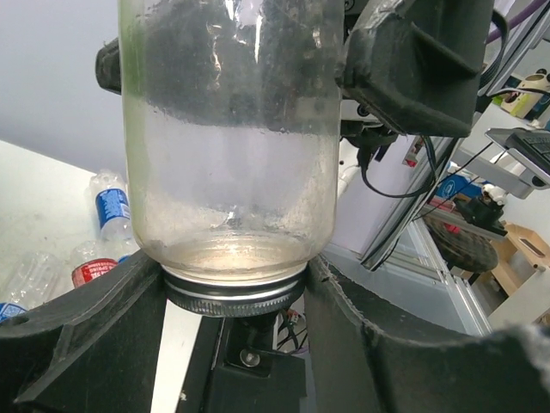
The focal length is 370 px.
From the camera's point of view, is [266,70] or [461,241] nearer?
[266,70]

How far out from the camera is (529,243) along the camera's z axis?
2.415 metres

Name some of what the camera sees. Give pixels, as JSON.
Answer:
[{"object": "clear jar", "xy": [228, 155]}]

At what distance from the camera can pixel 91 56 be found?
0.689m

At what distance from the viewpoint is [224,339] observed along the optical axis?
21.71 inches

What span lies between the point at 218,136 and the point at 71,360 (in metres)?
0.061

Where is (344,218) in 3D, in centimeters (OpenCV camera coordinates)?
(15.2, 2.8, 84.5)

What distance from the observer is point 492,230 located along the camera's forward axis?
1.350 metres

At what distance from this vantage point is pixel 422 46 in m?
0.120

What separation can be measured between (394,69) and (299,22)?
2.8 cm

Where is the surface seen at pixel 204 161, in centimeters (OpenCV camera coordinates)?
(-1.9, -1.2, 10.0)

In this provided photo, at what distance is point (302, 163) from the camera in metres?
0.107

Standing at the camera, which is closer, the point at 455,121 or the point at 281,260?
the point at 281,260

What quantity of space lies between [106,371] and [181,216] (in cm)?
4.3

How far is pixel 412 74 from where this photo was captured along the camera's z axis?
4.67 inches

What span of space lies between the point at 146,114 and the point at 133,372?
72mm

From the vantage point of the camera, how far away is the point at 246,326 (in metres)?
0.567

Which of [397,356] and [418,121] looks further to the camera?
[418,121]
